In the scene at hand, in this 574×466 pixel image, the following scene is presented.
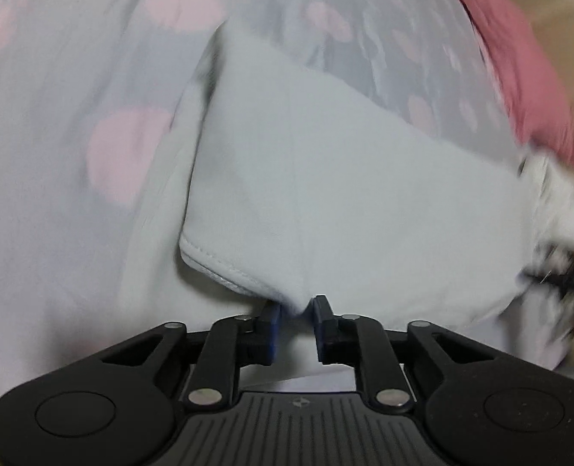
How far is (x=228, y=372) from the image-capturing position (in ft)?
0.238

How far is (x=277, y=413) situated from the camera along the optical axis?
0.058 m

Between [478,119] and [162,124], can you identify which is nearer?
[162,124]

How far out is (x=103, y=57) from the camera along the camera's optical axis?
0.563 feet

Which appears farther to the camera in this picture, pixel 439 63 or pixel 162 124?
pixel 439 63

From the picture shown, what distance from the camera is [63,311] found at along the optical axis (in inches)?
5.53

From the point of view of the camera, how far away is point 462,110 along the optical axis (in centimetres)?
44.1

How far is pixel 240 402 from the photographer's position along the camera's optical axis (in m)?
0.061

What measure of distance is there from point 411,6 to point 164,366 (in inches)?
26.28

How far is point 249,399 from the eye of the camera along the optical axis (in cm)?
6.2

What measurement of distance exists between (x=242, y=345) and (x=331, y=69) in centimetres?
26.9

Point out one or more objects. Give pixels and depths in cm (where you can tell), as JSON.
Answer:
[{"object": "pale white garment", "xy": [341, 182]}, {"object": "dusky pink cloth", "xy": [521, 70], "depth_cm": 64.3}, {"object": "spotted bedsheet", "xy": [62, 70], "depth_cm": 15.5}]

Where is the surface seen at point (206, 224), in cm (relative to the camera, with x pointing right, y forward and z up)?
(-4.2, 16.5, 0.5)

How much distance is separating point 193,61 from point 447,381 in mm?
244

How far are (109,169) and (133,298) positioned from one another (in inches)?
3.04

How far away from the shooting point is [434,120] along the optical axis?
370mm

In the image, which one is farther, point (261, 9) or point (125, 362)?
point (261, 9)

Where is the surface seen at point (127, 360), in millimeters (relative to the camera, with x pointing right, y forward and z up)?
(-45, 77, -36)
